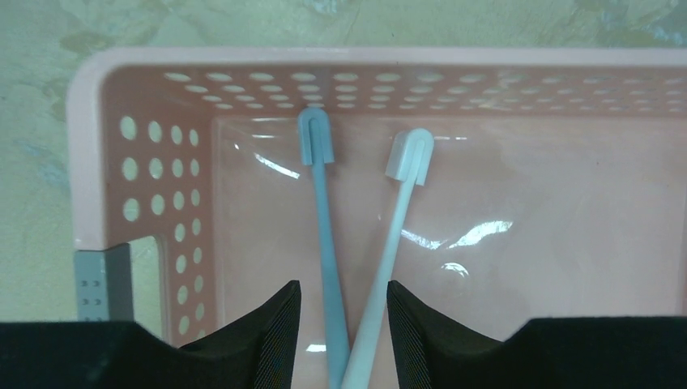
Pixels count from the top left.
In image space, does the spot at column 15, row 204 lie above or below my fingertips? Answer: above
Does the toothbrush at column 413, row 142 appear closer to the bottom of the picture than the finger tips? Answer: no
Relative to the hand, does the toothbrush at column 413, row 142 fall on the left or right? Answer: right
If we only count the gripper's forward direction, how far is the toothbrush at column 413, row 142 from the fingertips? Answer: 2.7 in
